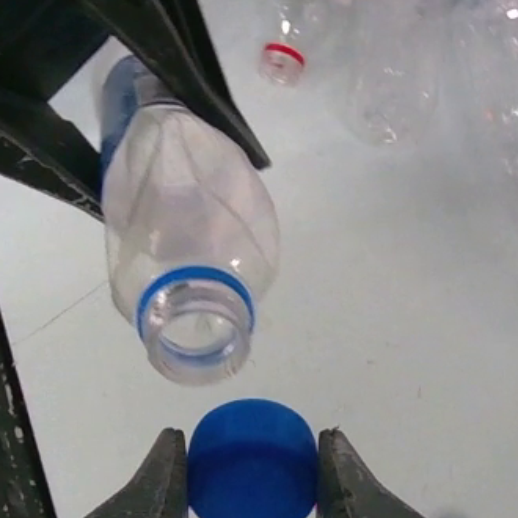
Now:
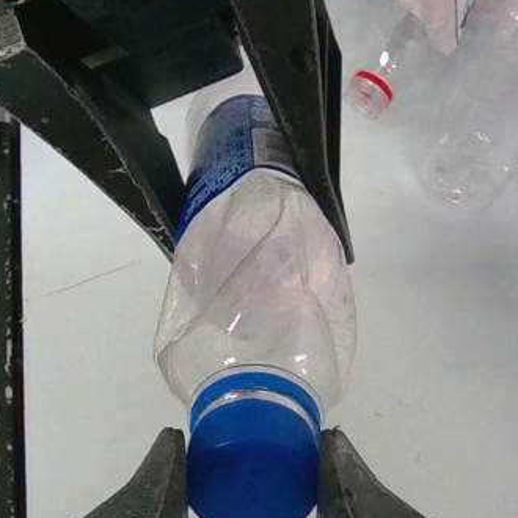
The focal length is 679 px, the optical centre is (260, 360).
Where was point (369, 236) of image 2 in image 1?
[321, 196]
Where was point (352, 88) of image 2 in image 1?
[264, 62]
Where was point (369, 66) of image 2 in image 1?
[274, 38]
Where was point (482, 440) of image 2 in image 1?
[478, 359]
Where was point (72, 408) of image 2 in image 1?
[81, 432]
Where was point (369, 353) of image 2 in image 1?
[346, 307]
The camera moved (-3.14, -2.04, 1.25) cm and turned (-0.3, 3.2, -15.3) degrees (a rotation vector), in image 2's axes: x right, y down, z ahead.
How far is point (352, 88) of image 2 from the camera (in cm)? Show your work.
Match in image 1: (264, 62)
Lens distortion: small
With the camera's turn undone = (264, 62) rotated by (0.3, -3.2, 15.3) degrees = (306, 65)
Shift in x = 306 - 352 = -46 px
Pixels from centre = 306 - 260 = 46 px
Depth = (focal length × move right - pixels from centre × move ahead) / shift = (679 × (-3.14) - 46 × 1.25) / (-46) = (-2132.06 - 57.5) / (-46) = -2189.56 / (-46) = 47.6 cm
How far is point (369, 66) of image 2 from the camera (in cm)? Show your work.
Match in image 1: (274, 38)
Lens distortion: small
With the camera's turn undone = (274, 38) rotated by (0.3, -3.2, 15.3) degrees = (321, 45)
Shift in x = 321 - 369 = -48 px
Pixels from centre = 321 - 260 = 61 px
Depth = (focal length × move right - pixels from centre × move ahead) / shift = (679 × (-3.14) - 61 × 1.25) / (-48) = (-2132.06 - 76.25) / (-48) = -2208.31 / (-48) = 46.0 cm
